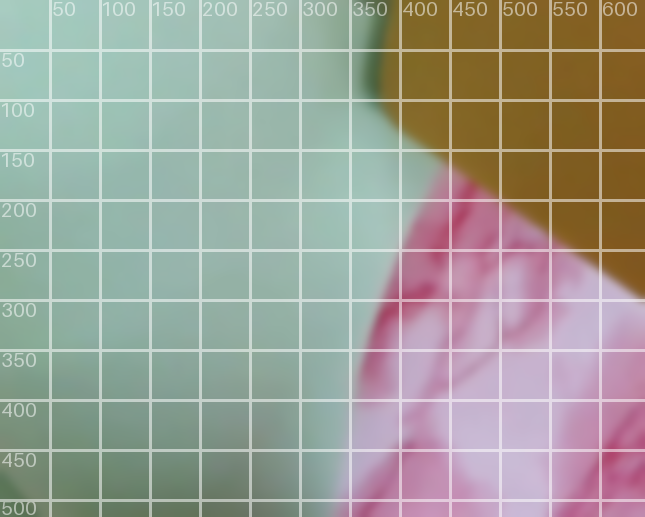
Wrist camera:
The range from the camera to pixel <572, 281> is 5.1 in.
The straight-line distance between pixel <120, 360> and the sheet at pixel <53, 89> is 1.0 in.
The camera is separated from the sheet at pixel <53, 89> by 2.6 in.
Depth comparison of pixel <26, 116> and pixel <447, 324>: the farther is pixel <447, 324>.
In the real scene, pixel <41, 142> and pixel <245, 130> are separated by 0.8 in, point to point.
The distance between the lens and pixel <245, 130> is 3.1 in.
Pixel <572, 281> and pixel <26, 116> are 3.7 in apart.
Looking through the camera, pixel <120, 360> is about 2.9 in away.
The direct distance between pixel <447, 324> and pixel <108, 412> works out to 2.0 in.
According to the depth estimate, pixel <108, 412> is 2.9 in from the camera.
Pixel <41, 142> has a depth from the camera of 2.6 in.
